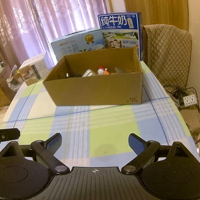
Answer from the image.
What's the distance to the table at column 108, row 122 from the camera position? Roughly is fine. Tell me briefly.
Approximately 37 cm.
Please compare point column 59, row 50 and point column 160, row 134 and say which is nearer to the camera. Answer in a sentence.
Point column 160, row 134 is in front.
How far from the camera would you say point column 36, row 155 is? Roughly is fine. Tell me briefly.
Roughly 7 cm from the viewpoint.
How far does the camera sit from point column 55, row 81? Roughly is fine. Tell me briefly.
Roughly 36 cm.
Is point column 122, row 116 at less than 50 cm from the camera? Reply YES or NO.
YES
